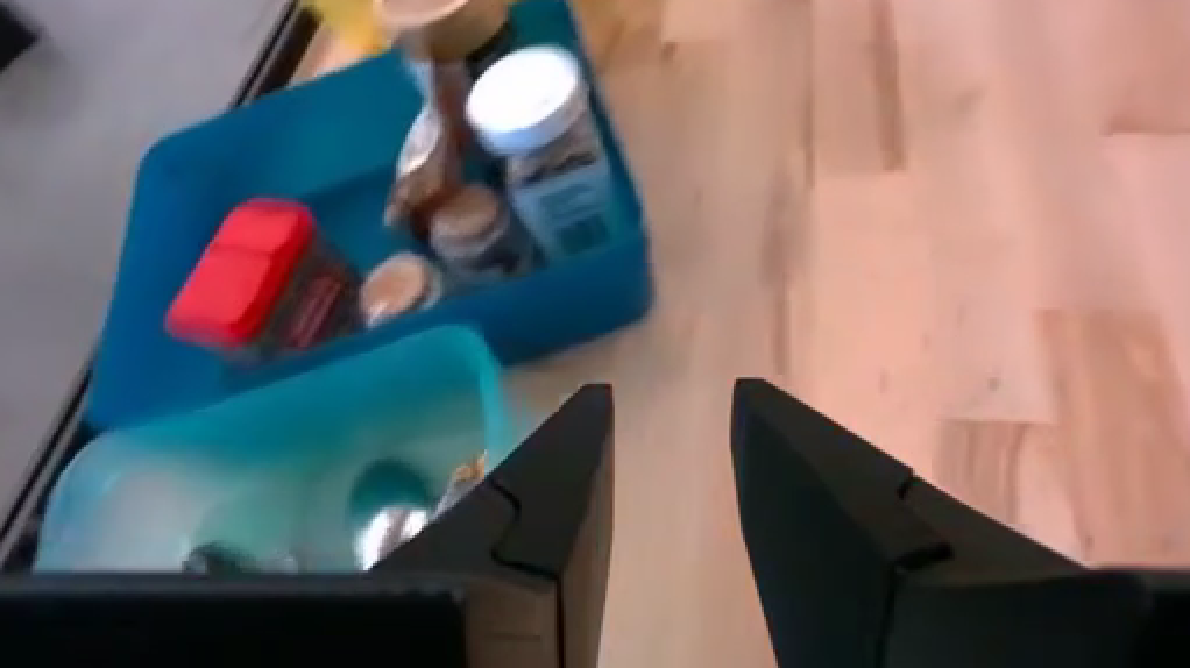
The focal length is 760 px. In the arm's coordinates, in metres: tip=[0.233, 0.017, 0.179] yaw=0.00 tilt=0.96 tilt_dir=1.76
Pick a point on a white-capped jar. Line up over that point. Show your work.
White-capped jar: at (532, 119)
Where the gripper would land: (775, 630)
Error right in the image ≈ -0.063 m
Error up in the image ≈ 0.164 m
Image right, in the arm's axes = (cos(yaw), sin(yaw)) = (cos(0.00), sin(0.00)) = (1.000, 0.000)
Image up, in the arm's axes = (-sin(yaw), cos(yaw)) = (0.000, 1.000)
Move = error right × image right + error up × image up = -0.063 × (1.000, 0.000) + 0.164 × (0.000, 1.000) = (-0.063, 0.164) m
New position = tip + move = (0.233, 0.017) + (-0.063, 0.164) = (0.170, 0.181) m
Distance to move = √((-0.063)² + 0.164²) = 0.176 m
Lined up to begin with (within 0.02 m)? 0.176 ≥ 0.02, so no
